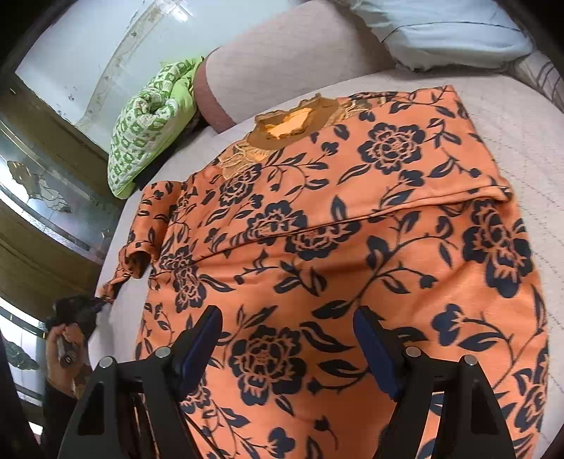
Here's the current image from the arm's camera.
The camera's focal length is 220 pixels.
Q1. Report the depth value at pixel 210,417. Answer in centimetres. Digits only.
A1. 15.6

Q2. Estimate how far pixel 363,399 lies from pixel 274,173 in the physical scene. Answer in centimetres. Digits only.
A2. 25.0

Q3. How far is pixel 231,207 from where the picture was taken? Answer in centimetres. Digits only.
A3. 27.4

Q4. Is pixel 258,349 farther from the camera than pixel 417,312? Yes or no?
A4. Yes

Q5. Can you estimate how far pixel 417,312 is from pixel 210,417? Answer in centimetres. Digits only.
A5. 20.7

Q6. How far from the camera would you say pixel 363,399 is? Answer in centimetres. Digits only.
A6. 10.8

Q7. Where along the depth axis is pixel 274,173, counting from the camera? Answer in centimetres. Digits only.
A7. 25.9

